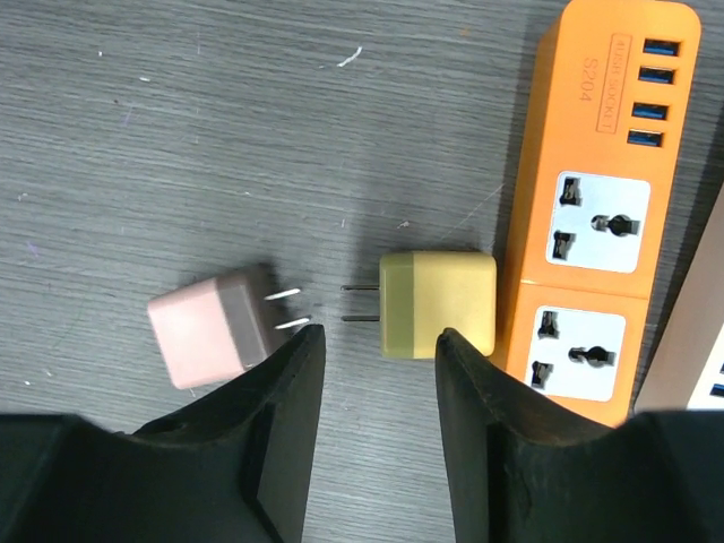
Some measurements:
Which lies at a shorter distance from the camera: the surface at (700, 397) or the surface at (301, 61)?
The surface at (700, 397).
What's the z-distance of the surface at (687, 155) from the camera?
193 millimeters.
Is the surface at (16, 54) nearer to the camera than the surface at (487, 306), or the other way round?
The surface at (487, 306).
